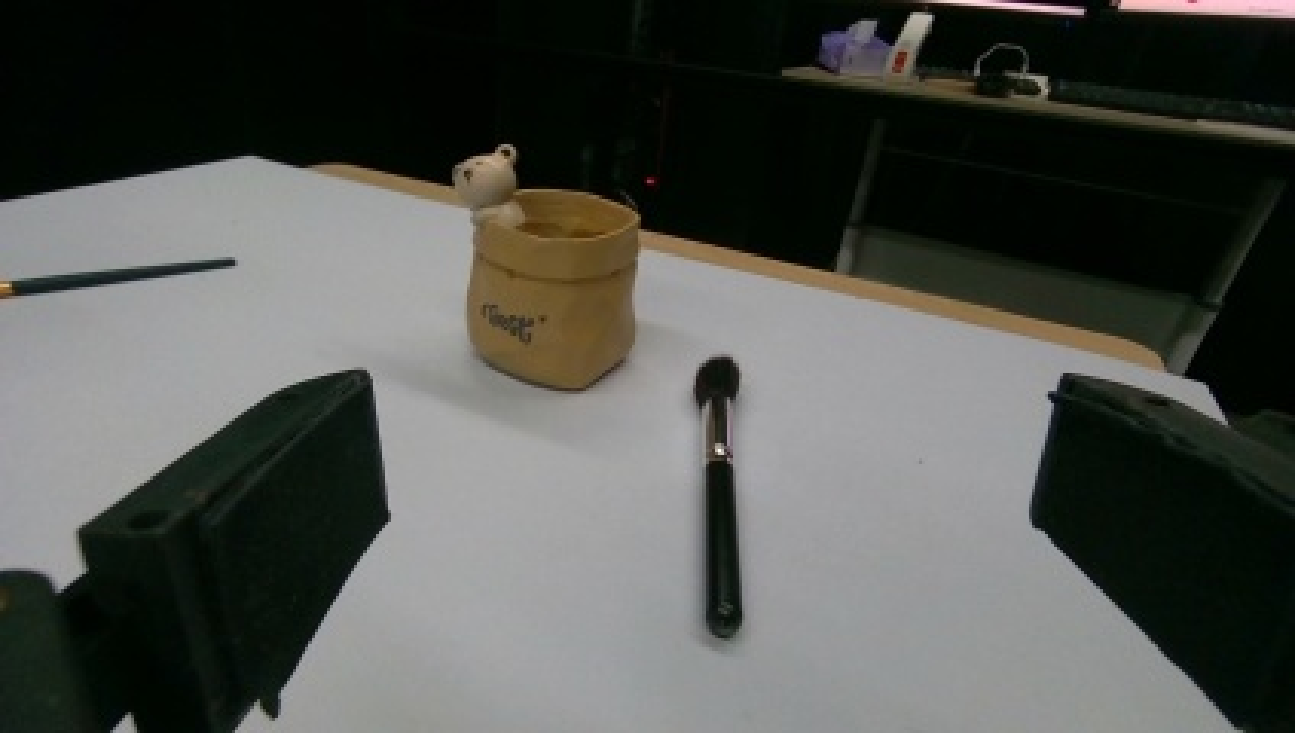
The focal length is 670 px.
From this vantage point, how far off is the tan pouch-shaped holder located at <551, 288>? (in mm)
About 292 millimeters from the camera.
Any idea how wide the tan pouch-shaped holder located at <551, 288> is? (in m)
Around 0.075 meters, I'd say.
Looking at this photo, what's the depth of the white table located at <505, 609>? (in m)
The depth is 0.208 meters.
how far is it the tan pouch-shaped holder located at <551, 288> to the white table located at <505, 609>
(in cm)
Roughly 13.9 centimeters.
